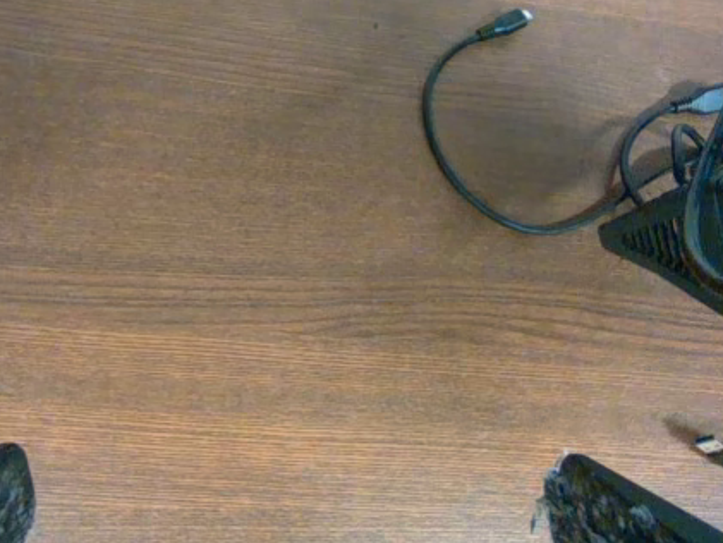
Tell me whether the small plug at (517,18) sits left of the fingers. No.
Where does the small plug at (517,18) lie vertically with respect to the gripper's line of approach, according to the wrist camera? Roughly is fine. Write numbers in words. Up by seven centimetres.
From the tips of the fingers, how far forward along the approach axis is the small plug at (517,18)? Roughly is fine. Write numbers in words. Forty-one centimetres.
